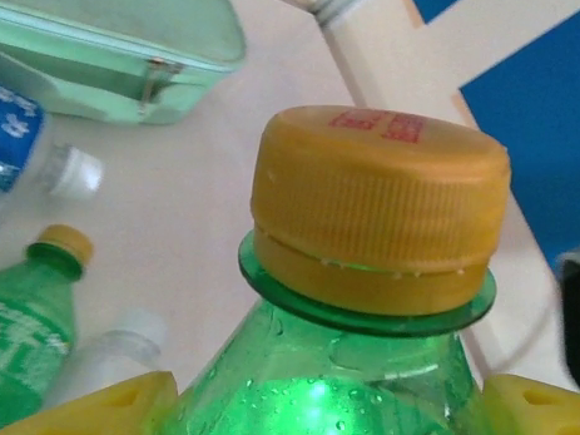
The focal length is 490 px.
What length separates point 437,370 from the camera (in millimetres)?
73

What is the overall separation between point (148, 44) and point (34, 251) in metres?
0.15

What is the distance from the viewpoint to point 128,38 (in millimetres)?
313

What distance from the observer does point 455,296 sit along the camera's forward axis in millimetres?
70

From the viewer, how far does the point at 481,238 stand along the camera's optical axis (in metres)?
0.07

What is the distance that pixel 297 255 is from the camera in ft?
0.23

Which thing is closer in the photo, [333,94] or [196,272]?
[196,272]

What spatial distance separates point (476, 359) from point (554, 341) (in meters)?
0.11

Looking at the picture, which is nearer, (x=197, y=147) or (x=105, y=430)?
(x=105, y=430)

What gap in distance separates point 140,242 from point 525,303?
53.1cm

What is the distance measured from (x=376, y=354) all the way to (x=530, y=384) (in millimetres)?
33

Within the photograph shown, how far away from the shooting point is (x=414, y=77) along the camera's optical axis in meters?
0.74

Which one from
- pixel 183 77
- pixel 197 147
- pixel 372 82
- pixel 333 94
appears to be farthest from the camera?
pixel 372 82

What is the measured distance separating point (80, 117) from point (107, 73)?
0.06m

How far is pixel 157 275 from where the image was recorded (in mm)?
359

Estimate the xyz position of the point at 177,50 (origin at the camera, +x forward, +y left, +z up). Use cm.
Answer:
(34.1, 7.6, 11.3)

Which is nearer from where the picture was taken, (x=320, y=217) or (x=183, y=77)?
(x=320, y=217)

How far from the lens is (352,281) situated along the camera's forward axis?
6.8 cm

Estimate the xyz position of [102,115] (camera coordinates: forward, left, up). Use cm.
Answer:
(34.5, 12.8, 6.9)

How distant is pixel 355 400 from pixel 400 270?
0.02 metres

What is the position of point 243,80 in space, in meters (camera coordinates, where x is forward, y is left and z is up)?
(0.547, 0.050, 0.150)

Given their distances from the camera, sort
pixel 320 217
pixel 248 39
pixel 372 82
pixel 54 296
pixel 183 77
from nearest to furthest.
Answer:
pixel 320 217 → pixel 54 296 → pixel 183 77 → pixel 248 39 → pixel 372 82

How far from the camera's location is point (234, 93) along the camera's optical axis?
0.53 metres
